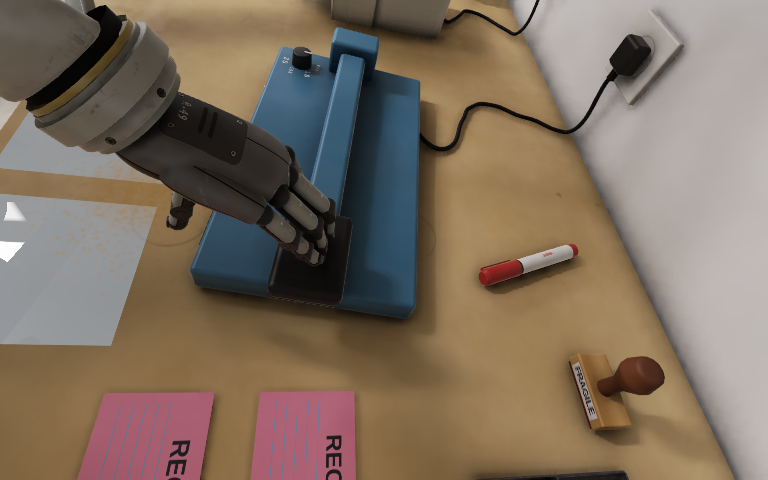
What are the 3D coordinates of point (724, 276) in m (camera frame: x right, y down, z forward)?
(0.340, 0.036, 0.393)

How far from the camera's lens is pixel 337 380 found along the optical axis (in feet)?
1.099

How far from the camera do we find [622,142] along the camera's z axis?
1.745 feet

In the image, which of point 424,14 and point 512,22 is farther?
point 512,22

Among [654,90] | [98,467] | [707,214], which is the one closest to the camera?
[98,467]

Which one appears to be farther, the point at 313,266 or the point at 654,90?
the point at 654,90

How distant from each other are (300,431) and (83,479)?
14.2 cm

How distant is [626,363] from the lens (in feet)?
1.086

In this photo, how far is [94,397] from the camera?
289 mm

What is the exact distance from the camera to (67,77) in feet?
0.500

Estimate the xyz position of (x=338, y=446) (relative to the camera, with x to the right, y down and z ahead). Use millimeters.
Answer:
(-35, 160, 305)

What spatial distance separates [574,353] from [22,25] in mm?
456

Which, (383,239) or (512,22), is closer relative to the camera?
(383,239)

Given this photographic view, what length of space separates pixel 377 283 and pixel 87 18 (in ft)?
0.880

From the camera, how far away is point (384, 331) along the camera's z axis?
0.369 meters

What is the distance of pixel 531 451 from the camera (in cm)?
33.8

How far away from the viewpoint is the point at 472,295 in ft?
1.358

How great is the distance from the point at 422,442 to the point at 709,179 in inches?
15.66

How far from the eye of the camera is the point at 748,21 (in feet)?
1.278

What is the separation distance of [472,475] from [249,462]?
0.572 ft

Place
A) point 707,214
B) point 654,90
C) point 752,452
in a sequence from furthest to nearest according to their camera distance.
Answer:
point 654,90 → point 707,214 → point 752,452

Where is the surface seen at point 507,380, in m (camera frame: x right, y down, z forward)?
(0.116, 0.132, 0.370)

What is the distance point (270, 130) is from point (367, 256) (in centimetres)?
18.9
